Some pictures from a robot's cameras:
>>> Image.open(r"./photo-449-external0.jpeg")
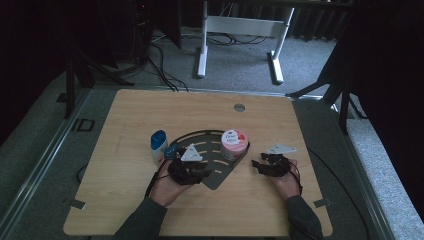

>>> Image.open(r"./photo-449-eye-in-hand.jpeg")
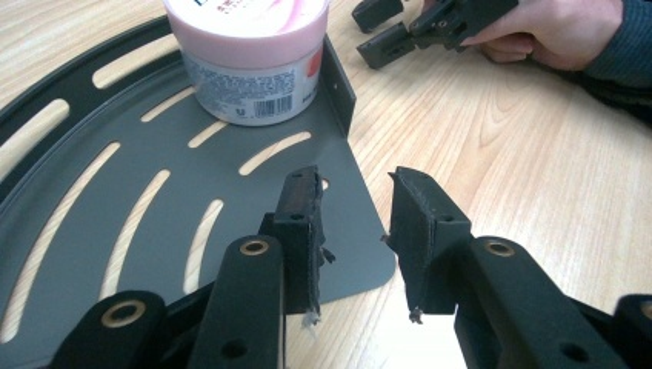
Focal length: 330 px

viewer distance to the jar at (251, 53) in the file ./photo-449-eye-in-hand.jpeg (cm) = 17.7
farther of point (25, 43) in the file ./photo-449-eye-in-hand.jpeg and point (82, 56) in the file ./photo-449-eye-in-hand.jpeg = point (25, 43) in the file ./photo-449-eye-in-hand.jpeg
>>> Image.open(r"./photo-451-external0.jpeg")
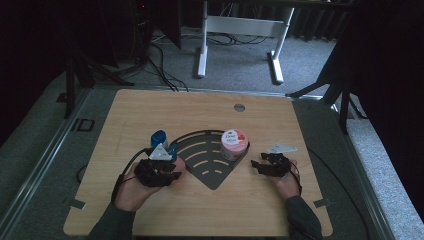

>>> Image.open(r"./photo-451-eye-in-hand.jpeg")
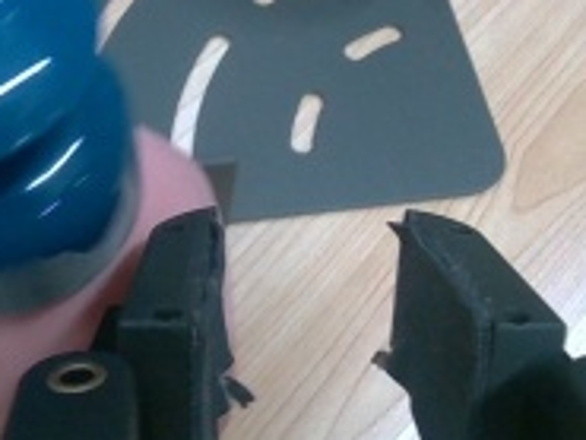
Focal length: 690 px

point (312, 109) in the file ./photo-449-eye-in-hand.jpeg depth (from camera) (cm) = 24.3
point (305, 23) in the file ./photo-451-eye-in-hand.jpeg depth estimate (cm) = 26.0
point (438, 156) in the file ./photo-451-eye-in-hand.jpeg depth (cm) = 24.2
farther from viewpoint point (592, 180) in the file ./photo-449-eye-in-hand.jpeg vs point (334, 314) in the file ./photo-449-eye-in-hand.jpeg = point (592, 180) in the file ./photo-449-eye-in-hand.jpeg
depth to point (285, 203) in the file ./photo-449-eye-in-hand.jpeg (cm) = 8.6
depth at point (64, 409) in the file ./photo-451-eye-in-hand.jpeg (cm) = 6.6
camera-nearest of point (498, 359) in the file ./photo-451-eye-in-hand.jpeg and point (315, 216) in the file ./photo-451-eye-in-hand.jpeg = point (498, 359) in the file ./photo-451-eye-in-hand.jpeg
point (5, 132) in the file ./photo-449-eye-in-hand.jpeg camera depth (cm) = 17.4
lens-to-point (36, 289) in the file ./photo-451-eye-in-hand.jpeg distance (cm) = 8.1
